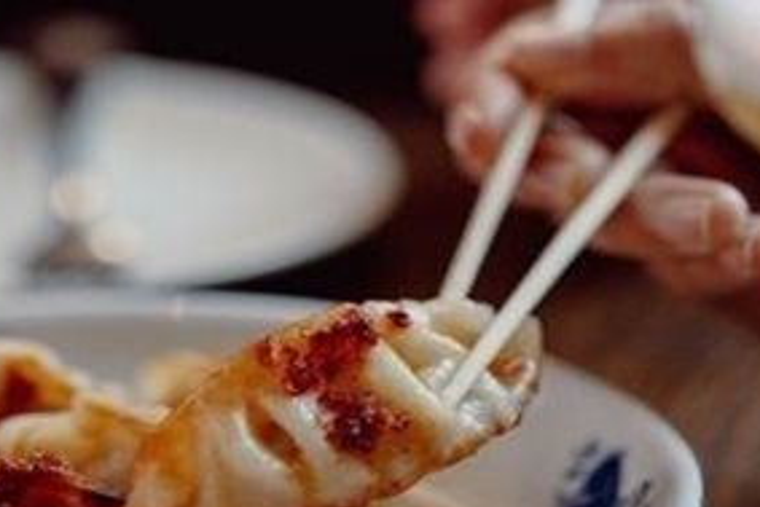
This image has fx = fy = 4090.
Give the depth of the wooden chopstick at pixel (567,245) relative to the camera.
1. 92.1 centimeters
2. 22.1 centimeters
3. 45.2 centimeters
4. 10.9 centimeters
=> 1. 92.1 centimeters
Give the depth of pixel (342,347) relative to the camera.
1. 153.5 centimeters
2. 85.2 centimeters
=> 2. 85.2 centimeters
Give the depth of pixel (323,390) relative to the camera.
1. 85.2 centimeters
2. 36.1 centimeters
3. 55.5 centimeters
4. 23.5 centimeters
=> 1. 85.2 centimeters
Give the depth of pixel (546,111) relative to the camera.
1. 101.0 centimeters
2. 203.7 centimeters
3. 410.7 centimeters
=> 1. 101.0 centimeters
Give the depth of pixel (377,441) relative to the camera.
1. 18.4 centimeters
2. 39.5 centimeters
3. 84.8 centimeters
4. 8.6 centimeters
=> 3. 84.8 centimeters
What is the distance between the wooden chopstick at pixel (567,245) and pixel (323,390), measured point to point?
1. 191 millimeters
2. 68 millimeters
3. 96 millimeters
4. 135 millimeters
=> 3. 96 millimeters
